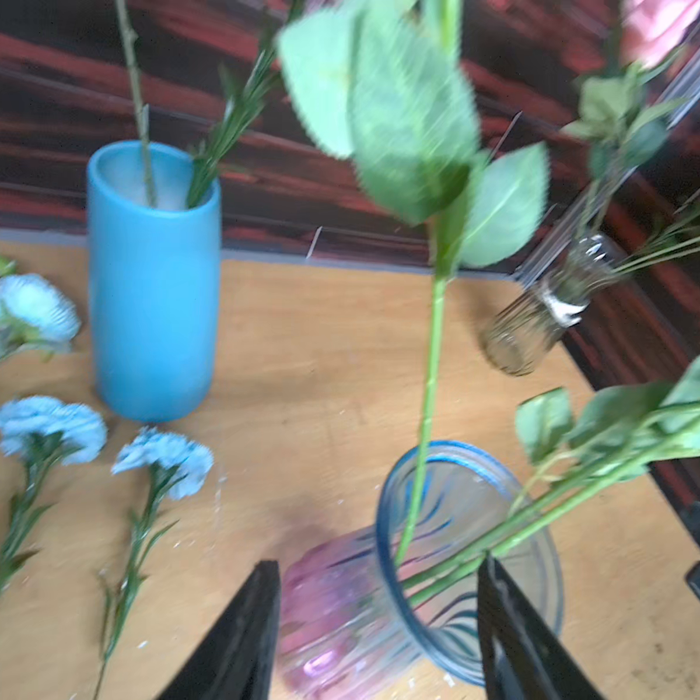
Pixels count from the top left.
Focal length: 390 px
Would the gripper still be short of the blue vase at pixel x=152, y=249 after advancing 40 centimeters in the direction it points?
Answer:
nope
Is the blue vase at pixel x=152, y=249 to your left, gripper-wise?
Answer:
yep
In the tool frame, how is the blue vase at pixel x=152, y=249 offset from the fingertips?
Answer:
left by 13.3 centimeters, up by 3.4 centimeters, forward by 17.9 centimeters
